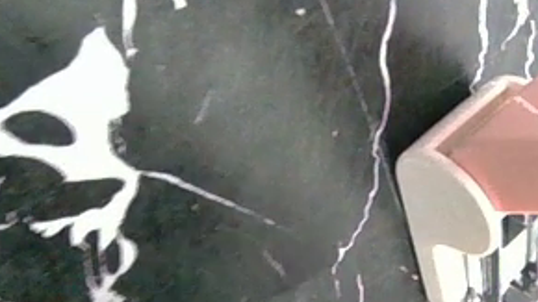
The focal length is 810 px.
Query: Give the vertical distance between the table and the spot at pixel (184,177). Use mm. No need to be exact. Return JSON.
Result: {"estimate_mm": 0}
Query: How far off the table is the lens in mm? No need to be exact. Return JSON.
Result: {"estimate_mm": 97}
